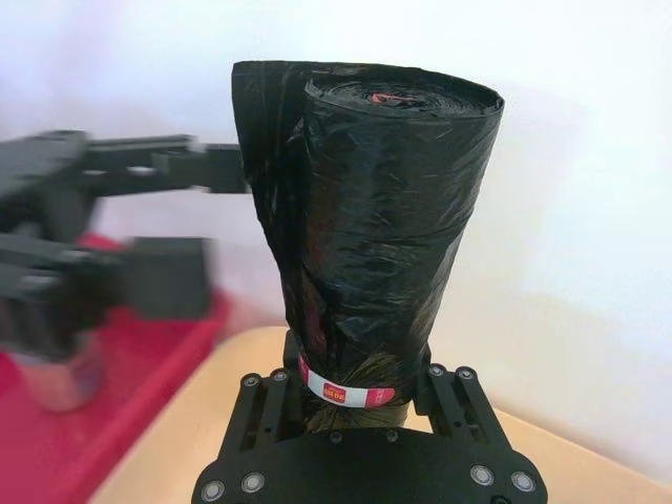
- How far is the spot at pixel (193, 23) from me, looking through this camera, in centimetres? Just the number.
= 24
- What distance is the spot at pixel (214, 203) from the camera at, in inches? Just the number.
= 12
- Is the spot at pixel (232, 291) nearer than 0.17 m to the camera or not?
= no
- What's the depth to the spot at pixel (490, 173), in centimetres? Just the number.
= 22
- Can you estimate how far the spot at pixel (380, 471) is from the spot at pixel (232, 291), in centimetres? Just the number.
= 26
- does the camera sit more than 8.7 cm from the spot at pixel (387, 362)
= yes
